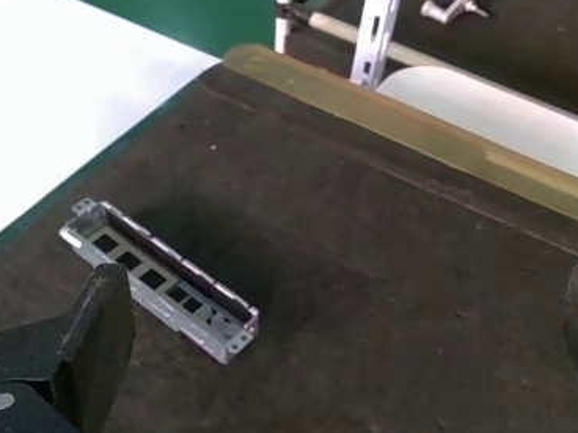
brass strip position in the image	x=520, y=179
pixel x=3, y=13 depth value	61.0cm
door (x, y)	not found
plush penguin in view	no
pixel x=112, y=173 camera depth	45.3cm
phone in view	no
